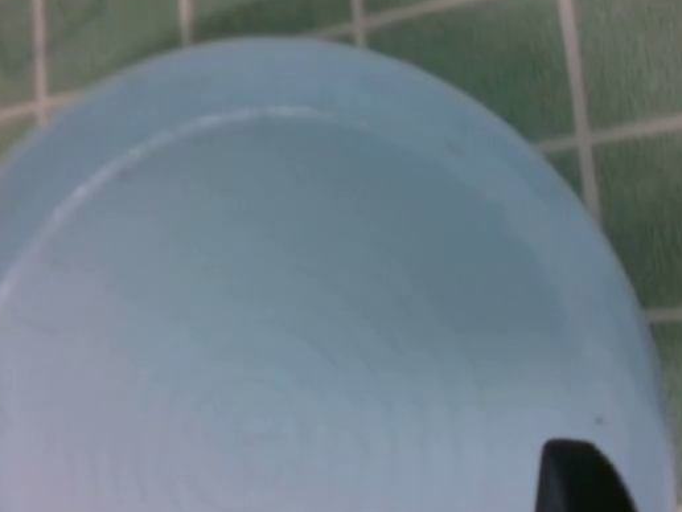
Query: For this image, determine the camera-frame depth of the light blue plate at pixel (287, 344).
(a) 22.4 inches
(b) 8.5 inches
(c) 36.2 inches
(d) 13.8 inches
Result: (b)
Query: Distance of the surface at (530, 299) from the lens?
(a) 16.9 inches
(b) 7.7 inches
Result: (b)
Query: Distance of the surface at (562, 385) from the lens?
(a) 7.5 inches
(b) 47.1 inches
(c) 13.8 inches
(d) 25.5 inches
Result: (a)
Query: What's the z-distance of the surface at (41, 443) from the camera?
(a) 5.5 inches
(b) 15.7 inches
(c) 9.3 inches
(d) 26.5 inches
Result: (c)
